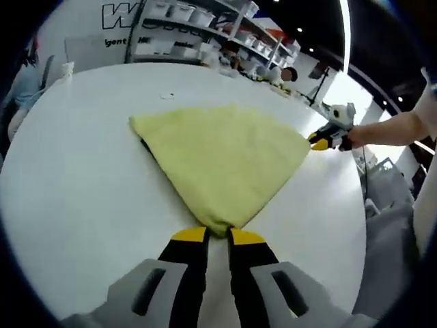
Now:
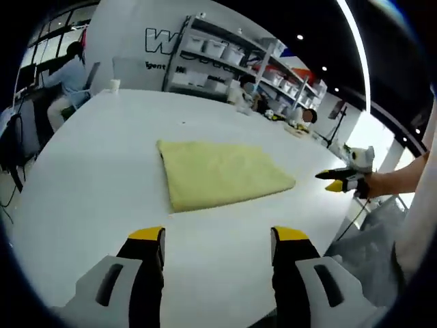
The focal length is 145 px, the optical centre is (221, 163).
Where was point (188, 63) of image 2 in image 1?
[151, 33]
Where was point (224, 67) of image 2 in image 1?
[192, 32]
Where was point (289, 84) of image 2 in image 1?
[263, 44]
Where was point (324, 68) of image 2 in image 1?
[299, 29]
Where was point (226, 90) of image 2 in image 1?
[196, 54]
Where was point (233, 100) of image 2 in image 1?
[208, 63]
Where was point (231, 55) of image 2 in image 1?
[200, 17]
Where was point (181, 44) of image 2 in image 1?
[144, 12]
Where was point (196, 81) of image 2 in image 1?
[162, 49]
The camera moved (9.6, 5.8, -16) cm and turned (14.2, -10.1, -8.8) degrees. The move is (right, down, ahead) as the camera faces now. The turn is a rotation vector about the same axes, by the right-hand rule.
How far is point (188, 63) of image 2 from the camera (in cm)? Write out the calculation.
Same point in image 1: (151, 33)
Lens distortion: too large to triangulate
Depth ≈ 212.6 cm
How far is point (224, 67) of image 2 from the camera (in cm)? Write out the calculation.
Same point in image 1: (192, 32)
Lens distortion: too large to triangulate
Depth ≈ 248.9 cm
